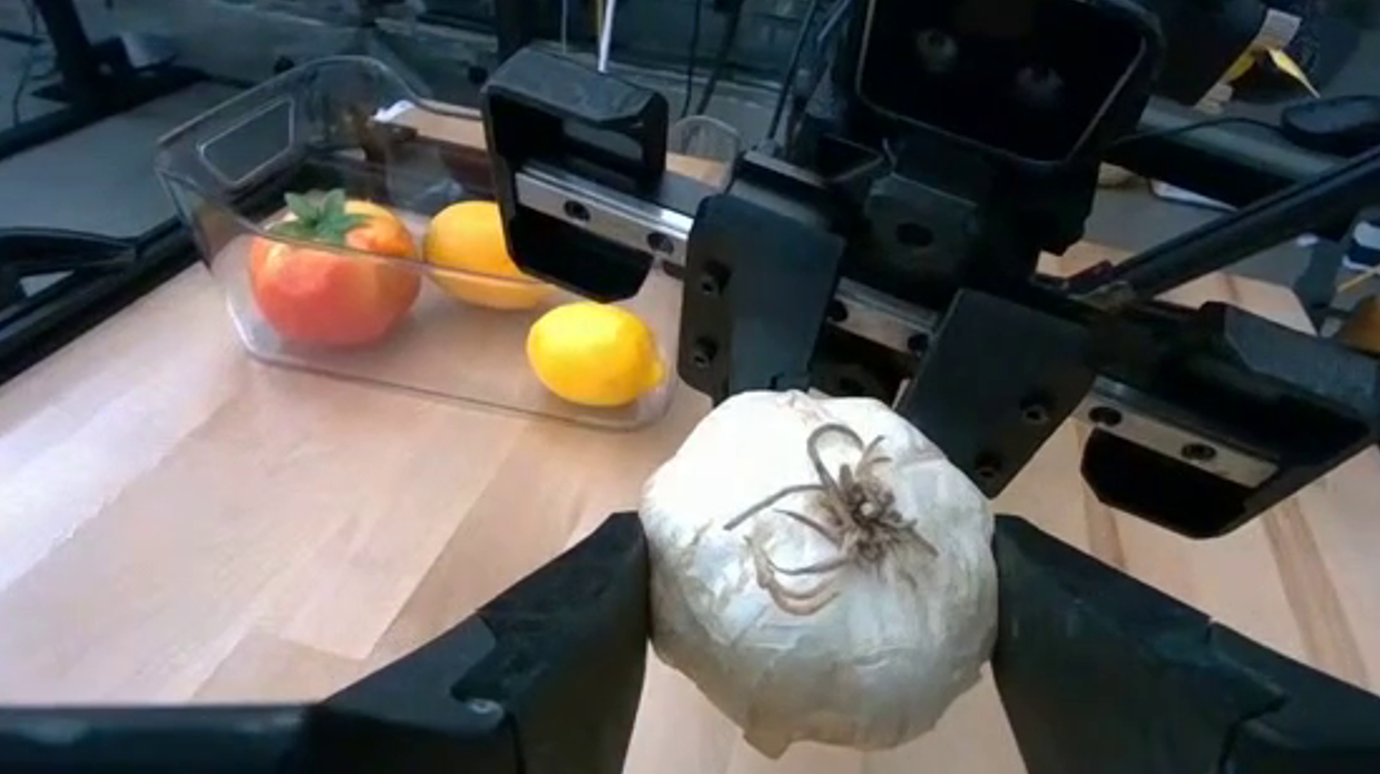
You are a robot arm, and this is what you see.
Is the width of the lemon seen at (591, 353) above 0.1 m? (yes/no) No
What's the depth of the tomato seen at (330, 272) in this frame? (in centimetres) 38.6
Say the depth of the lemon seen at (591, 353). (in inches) 15.3
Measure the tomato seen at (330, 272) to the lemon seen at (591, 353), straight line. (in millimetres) 131
